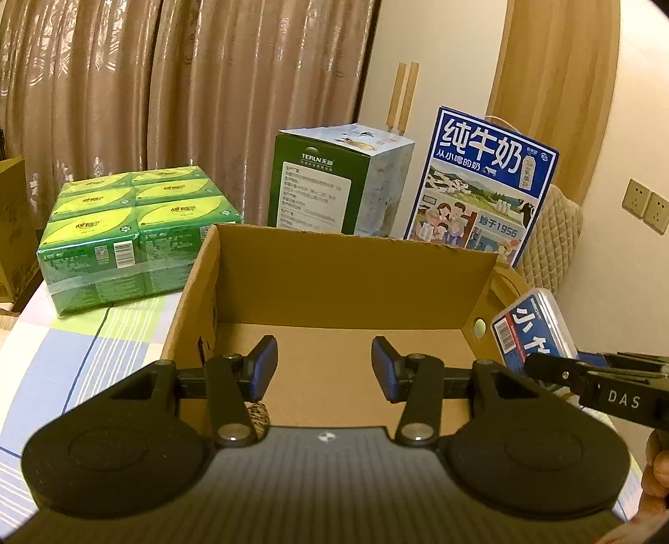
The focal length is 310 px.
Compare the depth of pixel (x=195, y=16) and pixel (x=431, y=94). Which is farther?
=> pixel (x=195, y=16)
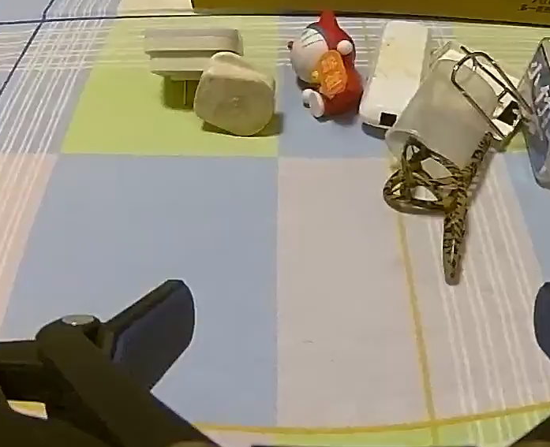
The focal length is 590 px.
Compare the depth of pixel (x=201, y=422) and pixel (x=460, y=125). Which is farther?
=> pixel (x=460, y=125)
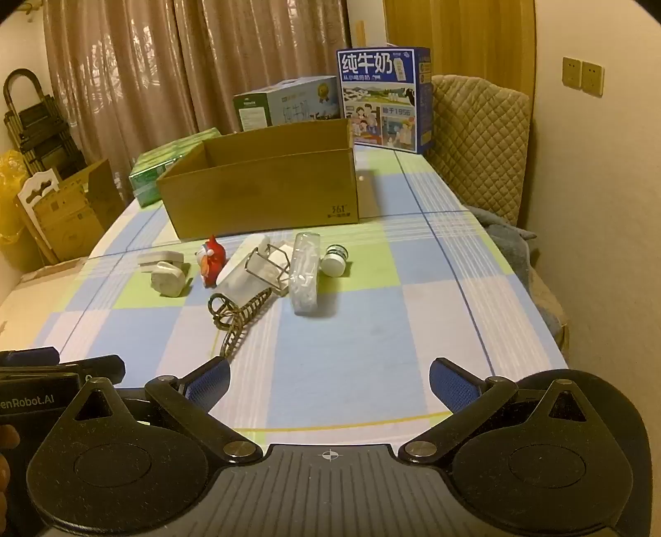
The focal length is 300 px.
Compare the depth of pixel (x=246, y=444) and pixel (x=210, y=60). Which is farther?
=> pixel (x=210, y=60)
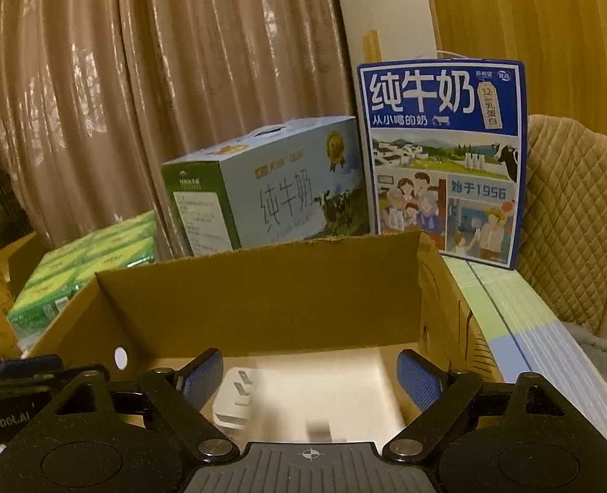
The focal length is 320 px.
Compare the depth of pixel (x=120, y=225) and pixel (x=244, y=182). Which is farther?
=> pixel (x=120, y=225)
